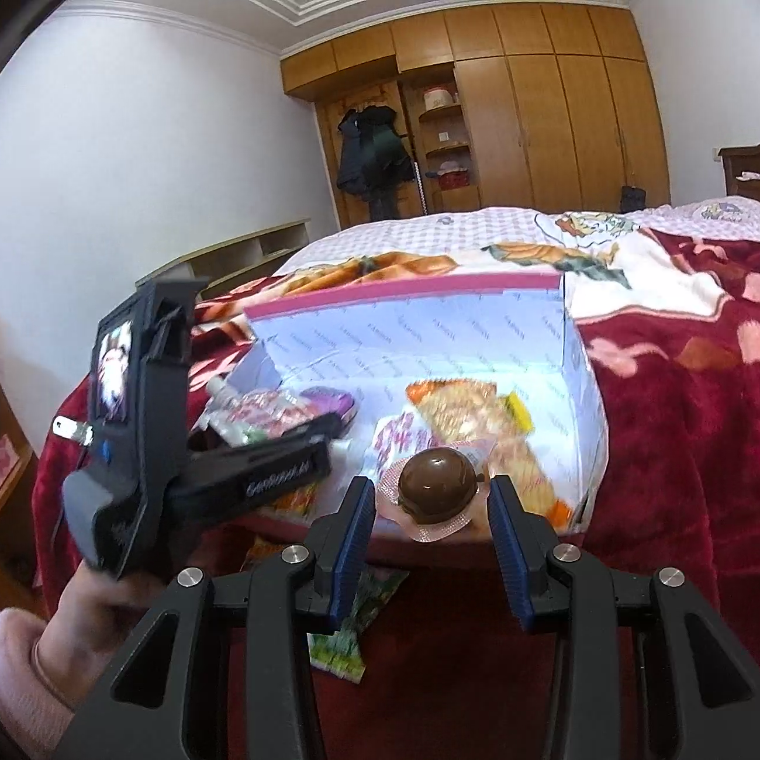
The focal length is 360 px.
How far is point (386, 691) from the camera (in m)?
0.125
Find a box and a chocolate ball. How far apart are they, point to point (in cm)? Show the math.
Box: at (369, 339), depth ≈ 29.4 cm
Chocolate ball: at (437, 484), depth ≈ 11.2 cm
Offset in the image plane ≈ 9.2 cm
Depth offset = 29.4 - 11.2 = 18.2 cm
Straight-line distance = √(offset in the image plane² + depth offset²) = √(9.2² + 18.2²) = 20.4 cm
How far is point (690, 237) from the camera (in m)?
0.575
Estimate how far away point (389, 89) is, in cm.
242.8
